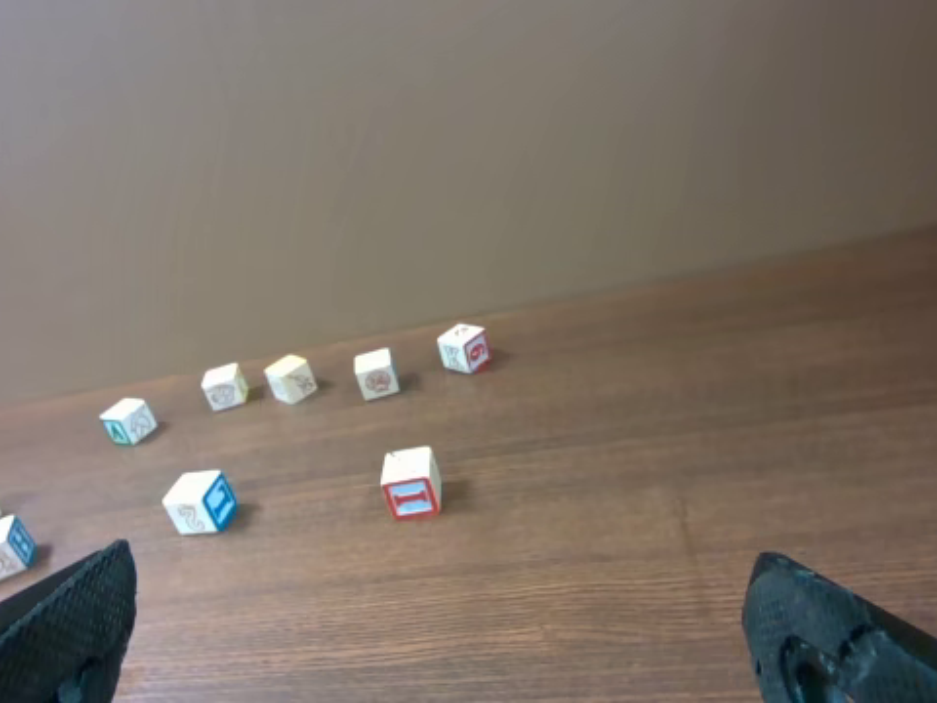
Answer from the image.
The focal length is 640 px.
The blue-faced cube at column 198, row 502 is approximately 4.5 cm in width.
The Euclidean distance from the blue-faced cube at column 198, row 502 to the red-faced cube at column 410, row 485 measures 14.3 cm.
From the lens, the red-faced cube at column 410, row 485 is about 37.8 cm away.
